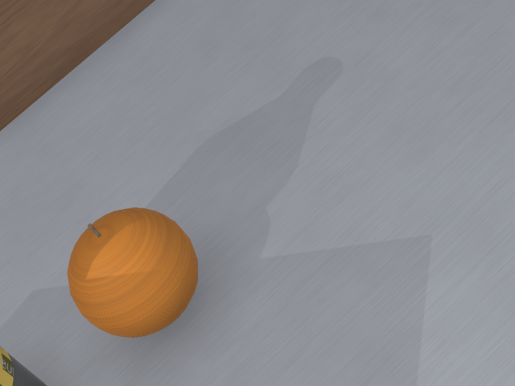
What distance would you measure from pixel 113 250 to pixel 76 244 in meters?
0.04

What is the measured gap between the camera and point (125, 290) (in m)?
0.50

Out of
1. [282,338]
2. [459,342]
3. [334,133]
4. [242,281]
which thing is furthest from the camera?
[334,133]

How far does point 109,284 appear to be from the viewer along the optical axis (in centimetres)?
49.8

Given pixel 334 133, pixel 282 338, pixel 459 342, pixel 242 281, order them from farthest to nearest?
pixel 334 133 > pixel 242 281 > pixel 282 338 > pixel 459 342

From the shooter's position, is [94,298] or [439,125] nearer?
[94,298]

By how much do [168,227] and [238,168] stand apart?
10.9 centimetres

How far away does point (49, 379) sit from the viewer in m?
0.56

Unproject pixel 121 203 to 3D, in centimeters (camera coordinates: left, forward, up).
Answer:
(10.1, 65.3, -0.8)

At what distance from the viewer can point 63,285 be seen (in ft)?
2.04

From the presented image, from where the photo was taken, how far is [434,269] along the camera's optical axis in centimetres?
47.5

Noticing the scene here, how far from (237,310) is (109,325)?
0.08 metres

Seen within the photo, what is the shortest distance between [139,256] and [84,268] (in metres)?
0.03

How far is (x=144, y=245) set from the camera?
0.50 metres

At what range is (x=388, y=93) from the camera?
1.938 ft

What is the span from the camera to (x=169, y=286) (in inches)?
19.91

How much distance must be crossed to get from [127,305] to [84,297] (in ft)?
0.09

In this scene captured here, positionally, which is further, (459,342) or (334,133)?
(334,133)

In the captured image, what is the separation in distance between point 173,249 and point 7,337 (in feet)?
0.57

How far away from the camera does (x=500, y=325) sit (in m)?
0.43

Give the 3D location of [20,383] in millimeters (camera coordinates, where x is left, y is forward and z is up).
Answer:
(140, 522, -113)

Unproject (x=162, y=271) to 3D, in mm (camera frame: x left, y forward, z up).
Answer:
(54, 502, -45)
